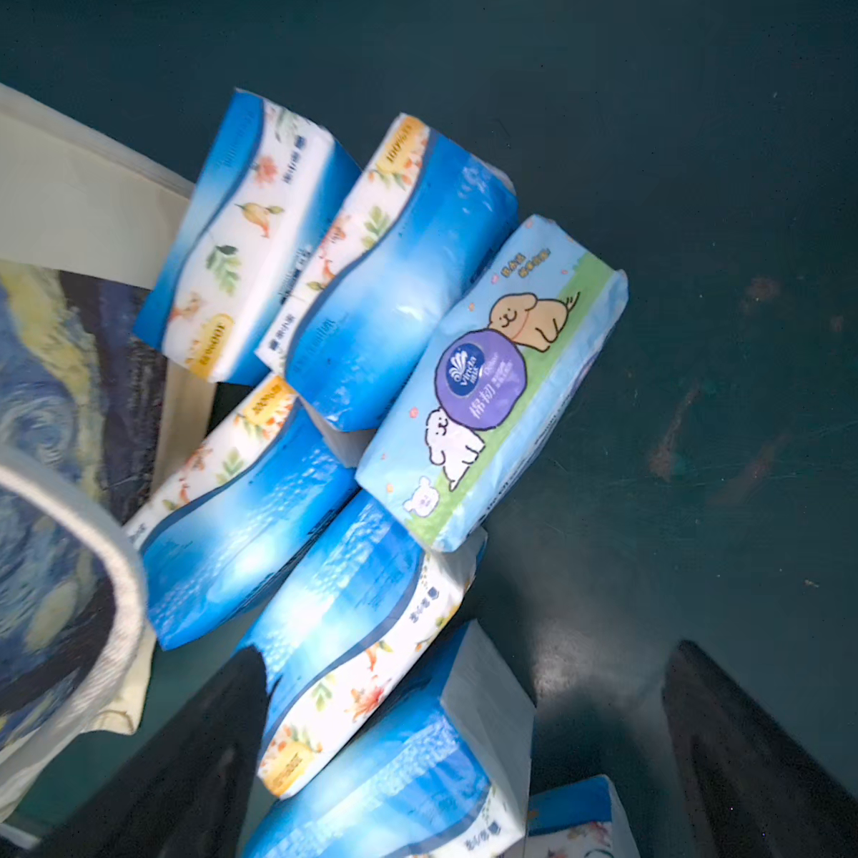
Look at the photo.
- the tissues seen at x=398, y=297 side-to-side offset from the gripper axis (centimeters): 2.7 left
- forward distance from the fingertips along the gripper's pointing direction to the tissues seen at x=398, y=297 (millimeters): 168
